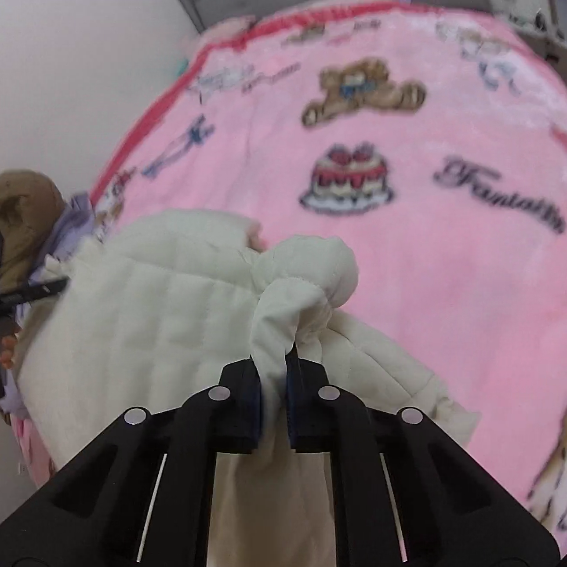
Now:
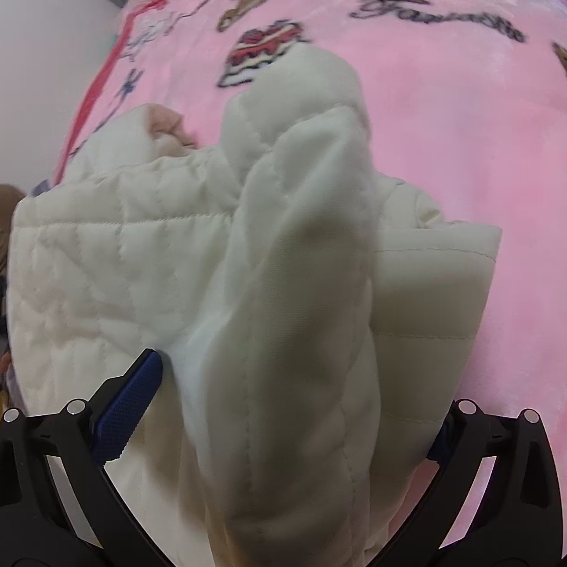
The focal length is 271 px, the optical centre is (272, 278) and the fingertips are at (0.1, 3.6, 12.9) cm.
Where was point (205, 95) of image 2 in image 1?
[284, 203]
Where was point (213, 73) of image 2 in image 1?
[296, 181]
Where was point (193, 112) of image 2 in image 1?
[267, 215]
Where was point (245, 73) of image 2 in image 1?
[329, 202]
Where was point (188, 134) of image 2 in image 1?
[260, 240]
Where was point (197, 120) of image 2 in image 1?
[270, 228]
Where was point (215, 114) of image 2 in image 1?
[289, 230]
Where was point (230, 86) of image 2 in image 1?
[311, 208]
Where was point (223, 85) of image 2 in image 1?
[305, 203]
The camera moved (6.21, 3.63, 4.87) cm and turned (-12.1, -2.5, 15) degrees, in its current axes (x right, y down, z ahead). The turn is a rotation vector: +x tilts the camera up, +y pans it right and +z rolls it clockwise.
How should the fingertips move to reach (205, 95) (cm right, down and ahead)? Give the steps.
In image 1: (284, 203)
Lens distortion: too large to triangulate
Estimated depth ≈ 21.0 cm
Right of the camera ≈ -6.4 cm
Down from the camera ≈ -17.5 cm
From the fingertips = (right, down, depth) - fingertips = (-6.4, -17.5, 21.0) - (0.1, 3.6, 12.9) = (-6.5, -21.1, 8.1) cm
Between the fingers? no
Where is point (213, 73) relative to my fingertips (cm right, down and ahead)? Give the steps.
In image 1: (296, 181)
Lens distortion: too large to triangulate
Estimated depth ≈ 21.2 cm
Right of the camera ≈ -6.0 cm
Down from the camera ≈ -20.9 cm
From the fingertips = (right, down, depth) - fingertips = (-6.0, -20.9, 21.2) - (0.1, 3.6, 12.9) = (-6.1, -24.5, 8.3) cm
Between the fingers? no
